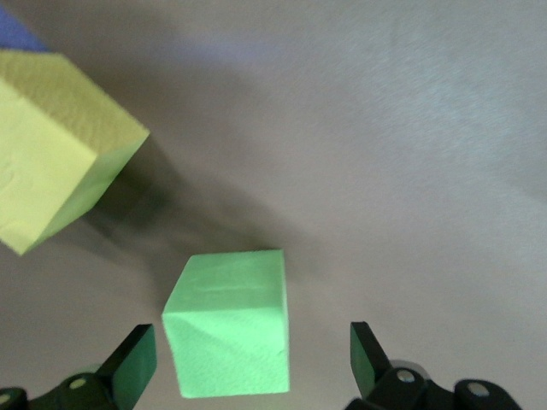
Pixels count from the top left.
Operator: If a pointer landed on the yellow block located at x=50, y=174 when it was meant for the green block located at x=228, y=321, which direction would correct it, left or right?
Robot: right
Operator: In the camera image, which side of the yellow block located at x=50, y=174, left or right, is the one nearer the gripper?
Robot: right
